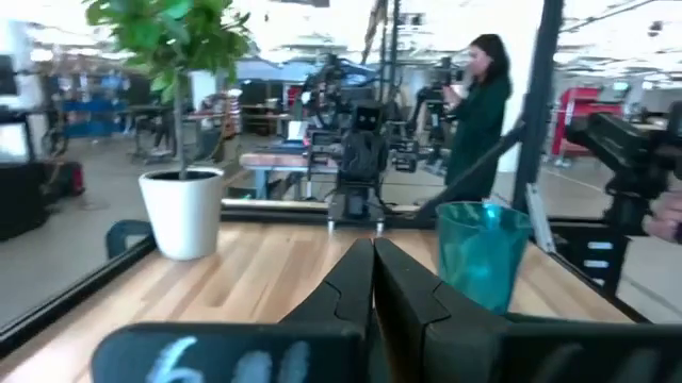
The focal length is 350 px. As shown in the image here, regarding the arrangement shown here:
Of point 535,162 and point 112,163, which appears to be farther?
point 112,163

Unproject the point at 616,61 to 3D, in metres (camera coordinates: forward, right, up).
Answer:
(4.393, 3.518, 1.719)

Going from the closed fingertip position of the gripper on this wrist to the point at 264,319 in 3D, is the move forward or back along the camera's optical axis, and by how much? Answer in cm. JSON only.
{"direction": "forward", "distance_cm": 32.3}

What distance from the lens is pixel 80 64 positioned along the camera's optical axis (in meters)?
4.599

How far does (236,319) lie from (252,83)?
505.2 cm

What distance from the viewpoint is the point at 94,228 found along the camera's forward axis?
10.327 feet

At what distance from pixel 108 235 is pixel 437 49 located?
17.015 ft

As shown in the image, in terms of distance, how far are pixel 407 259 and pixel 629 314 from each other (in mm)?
526

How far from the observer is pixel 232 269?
563 millimetres

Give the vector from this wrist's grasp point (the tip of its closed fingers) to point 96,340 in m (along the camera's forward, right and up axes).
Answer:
(0.276, -0.289, -0.147)

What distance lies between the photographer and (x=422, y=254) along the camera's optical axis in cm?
63.7

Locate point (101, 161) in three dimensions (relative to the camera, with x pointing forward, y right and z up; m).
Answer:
(5.626, -3.974, 0.549)

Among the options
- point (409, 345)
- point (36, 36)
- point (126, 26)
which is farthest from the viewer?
point (36, 36)

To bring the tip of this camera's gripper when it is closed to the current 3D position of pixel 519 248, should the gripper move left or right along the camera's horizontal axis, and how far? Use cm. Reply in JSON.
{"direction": "right", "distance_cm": 15.6}

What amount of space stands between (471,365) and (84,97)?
6038 mm

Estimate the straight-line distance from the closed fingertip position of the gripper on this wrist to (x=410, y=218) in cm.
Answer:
68.0

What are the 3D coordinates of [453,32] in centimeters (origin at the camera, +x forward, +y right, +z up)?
(483.2, 155.2, 228.6)

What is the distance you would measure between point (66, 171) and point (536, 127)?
4.736m

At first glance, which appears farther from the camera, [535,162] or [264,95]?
[264,95]

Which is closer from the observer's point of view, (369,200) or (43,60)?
(369,200)

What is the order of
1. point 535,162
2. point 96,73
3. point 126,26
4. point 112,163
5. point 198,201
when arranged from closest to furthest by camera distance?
point 126,26
point 198,201
point 535,162
point 96,73
point 112,163

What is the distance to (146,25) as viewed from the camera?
1.550 ft

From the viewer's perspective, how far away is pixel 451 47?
4.904 meters

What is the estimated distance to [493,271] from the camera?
32.7 centimetres

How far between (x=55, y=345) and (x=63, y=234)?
132.72 inches

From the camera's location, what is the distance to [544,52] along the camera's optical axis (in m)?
0.659

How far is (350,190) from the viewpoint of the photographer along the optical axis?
76.8 cm
